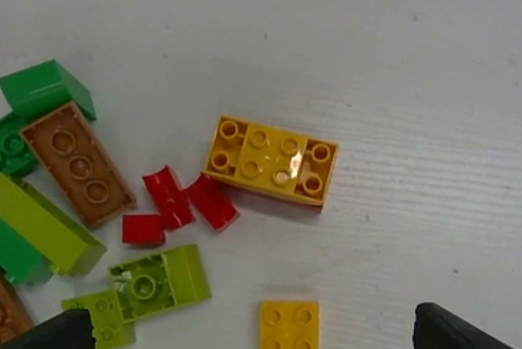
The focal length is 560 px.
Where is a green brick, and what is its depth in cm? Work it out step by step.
Position in the image: (43, 87)
Endpoints: (3, 92), (87, 90)
Size in the image = sqrt((87 - 3)^2 + (92 - 90)^2) = 84 px
Real size: about 4.6 cm
Depth = focal length * real size / size in the image = 560 * 4.6 / 84 = 30.7 cm
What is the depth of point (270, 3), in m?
0.330
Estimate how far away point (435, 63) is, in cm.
32.2
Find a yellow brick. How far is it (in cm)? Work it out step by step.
Position in the image: (289, 325)
Endpoints: (259, 331), (319, 331)
Size in the image = 319 - 259 = 60 px
Real size: about 3.1 cm
Depth = focal length * real size / size in the image = 560 * 3.1 / 60 = 28.9 cm
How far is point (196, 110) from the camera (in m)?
0.328
